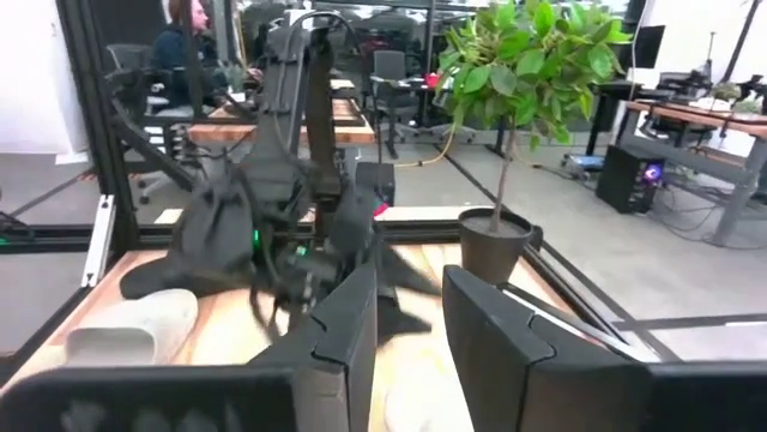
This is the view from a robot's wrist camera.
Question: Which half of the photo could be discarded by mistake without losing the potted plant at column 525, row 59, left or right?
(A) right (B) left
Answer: (B) left

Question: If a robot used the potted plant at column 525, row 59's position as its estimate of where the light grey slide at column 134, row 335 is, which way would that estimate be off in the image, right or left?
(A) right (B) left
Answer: (A) right

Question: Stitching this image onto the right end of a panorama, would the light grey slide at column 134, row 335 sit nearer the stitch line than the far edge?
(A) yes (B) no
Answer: (A) yes

